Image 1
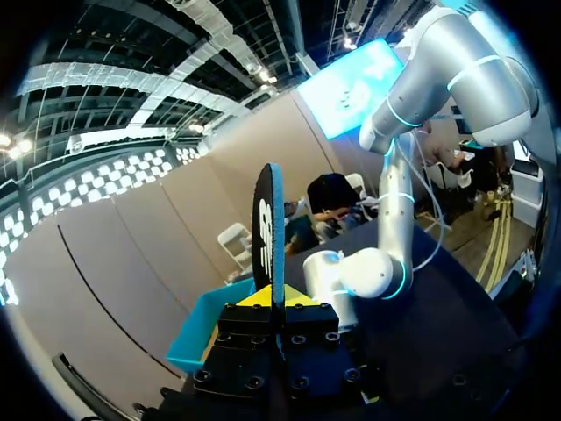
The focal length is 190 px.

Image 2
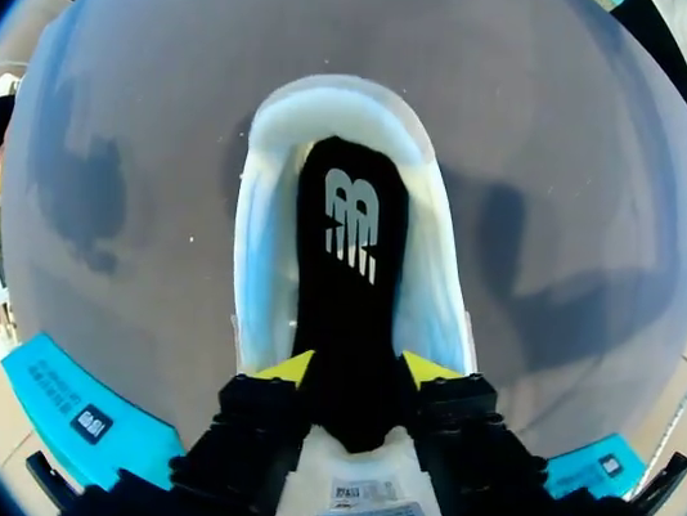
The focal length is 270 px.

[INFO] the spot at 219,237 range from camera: 0.6 feet
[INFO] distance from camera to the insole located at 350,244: 0.5 feet
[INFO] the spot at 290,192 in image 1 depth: 7.4 feet
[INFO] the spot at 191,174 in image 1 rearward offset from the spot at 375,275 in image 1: 6.6 feet
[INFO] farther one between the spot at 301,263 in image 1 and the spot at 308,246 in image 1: the spot at 308,246 in image 1
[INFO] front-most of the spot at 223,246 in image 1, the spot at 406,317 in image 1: the spot at 406,317 in image 1
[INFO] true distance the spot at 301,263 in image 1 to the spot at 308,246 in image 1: 3.7 feet
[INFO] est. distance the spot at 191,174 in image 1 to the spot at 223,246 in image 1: 3.6 feet
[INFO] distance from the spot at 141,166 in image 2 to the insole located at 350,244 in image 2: 0.6 feet
